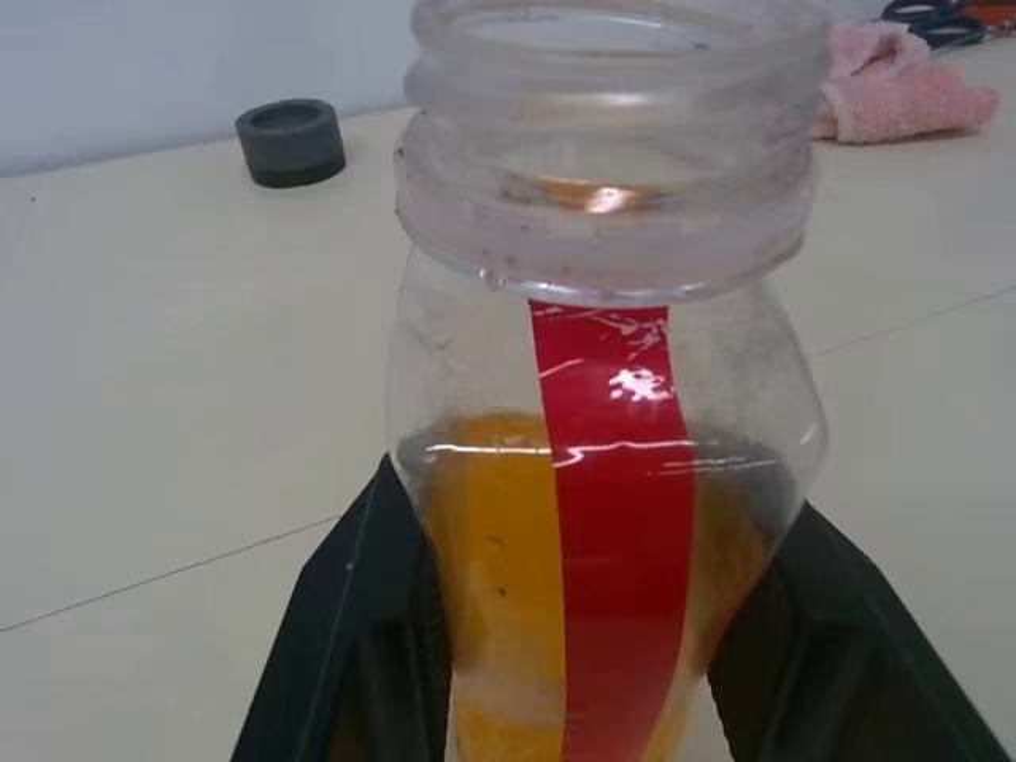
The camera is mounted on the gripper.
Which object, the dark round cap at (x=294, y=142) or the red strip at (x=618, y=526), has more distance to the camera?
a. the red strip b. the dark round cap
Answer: b
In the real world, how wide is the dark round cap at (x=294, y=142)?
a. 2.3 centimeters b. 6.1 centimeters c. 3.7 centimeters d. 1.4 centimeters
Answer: b
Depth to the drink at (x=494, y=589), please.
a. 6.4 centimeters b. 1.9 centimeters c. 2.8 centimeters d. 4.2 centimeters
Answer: a
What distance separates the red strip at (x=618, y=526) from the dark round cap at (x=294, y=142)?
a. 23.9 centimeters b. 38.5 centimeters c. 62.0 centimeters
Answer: b
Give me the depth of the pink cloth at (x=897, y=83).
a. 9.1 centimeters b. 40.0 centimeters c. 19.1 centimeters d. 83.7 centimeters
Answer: b
